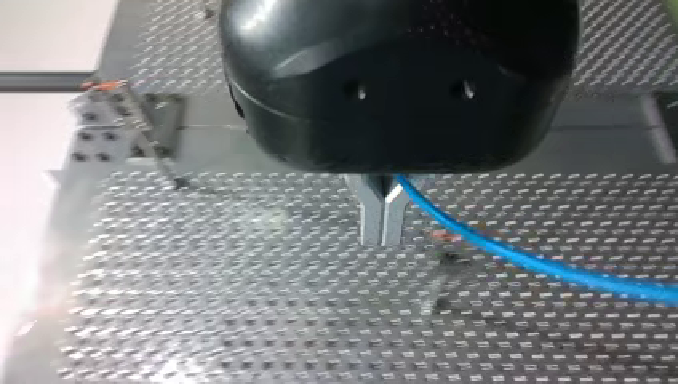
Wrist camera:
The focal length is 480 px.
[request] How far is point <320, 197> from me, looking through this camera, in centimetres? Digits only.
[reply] 54.7
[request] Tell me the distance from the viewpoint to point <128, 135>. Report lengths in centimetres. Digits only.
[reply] 59.1
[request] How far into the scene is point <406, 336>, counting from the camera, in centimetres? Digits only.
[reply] 47.1
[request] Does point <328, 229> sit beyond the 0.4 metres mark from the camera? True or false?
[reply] true
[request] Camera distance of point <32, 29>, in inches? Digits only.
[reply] 28.7
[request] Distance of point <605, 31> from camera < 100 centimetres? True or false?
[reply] true
